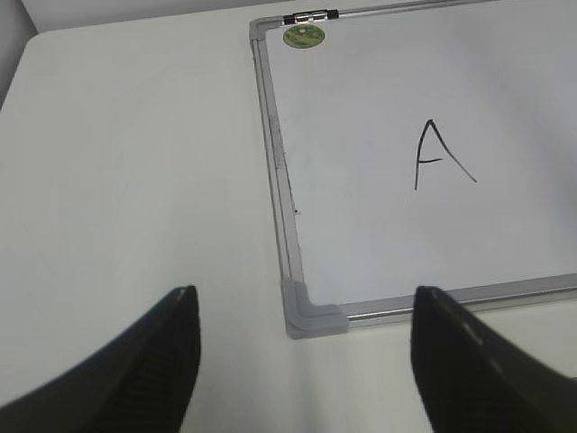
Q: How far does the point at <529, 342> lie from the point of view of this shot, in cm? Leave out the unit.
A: 33.3
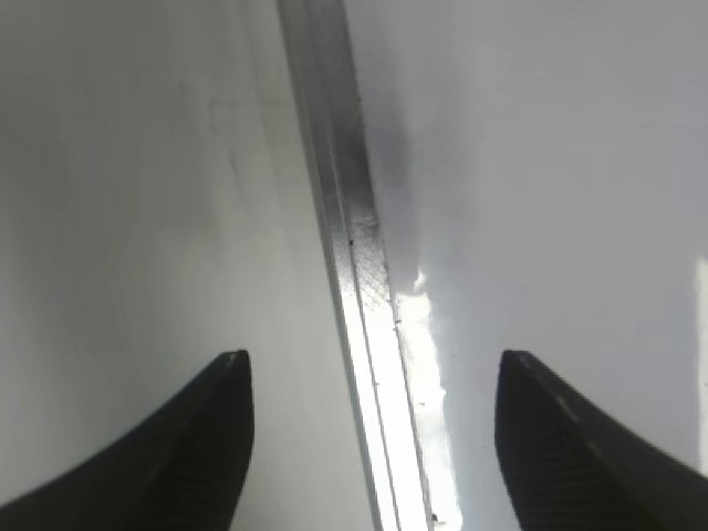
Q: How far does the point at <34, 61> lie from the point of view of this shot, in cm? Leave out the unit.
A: 16.6
